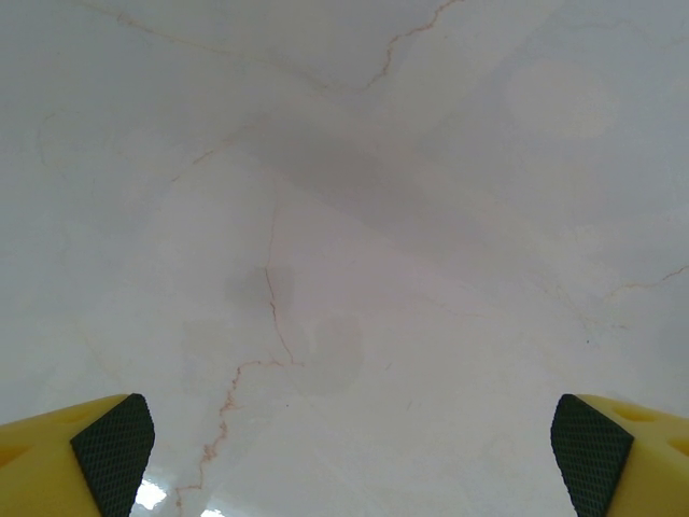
Q: Depth estimate for the surface at (12, 374), please.
A: 18.0 centimetres
Q: Depth estimate for the surface at (108, 395), please.
A: 18.7 centimetres
Q: Depth estimate for the surface at (437, 79), please.
A: 22.9 centimetres
Q: Depth estimate for the surface at (238, 114), please.
A: 20.7 centimetres
Q: Depth estimate for the surface at (76, 200), please.
A: 19.0 centimetres
